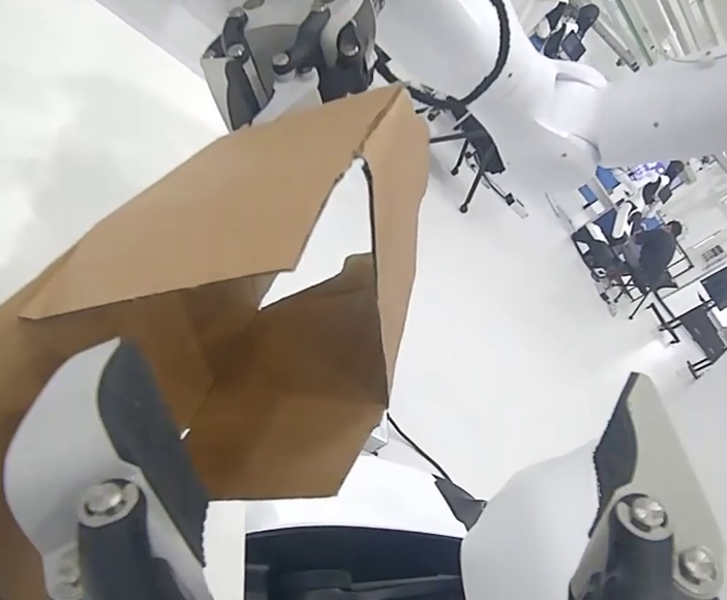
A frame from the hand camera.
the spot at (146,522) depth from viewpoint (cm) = 7.4
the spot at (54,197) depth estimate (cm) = 35.9
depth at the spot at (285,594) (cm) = 68.2
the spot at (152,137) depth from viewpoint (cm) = 47.3
